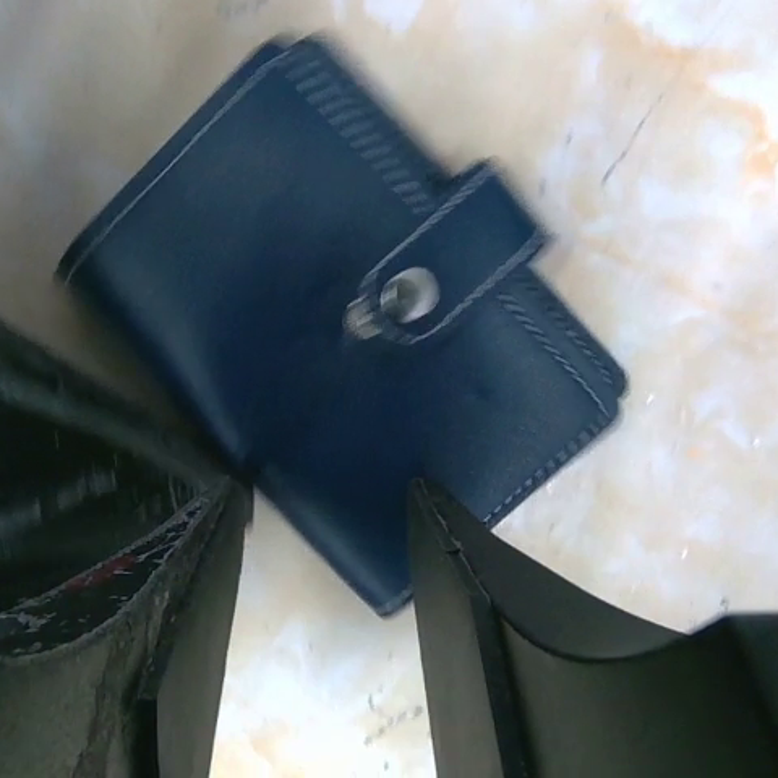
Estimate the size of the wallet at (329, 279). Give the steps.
Real size ≈ 10.3 cm
Opposite edges: (185, 123), (528, 493)
Size in pixels = sqrt((528 - 185)^2 + (493 - 123)^2) = 505 px
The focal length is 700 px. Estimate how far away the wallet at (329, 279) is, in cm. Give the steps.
Depth = focal length * real size / size in pixels = 700 * 10.3 / 505 = 14.3 cm
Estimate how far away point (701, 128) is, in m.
0.150
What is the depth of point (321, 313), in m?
0.143
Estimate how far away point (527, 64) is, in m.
0.149
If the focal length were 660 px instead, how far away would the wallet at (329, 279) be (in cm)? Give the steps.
Depth = focal length * real size / size in pixels = 660 * 10.3 / 505 = 13.5 cm
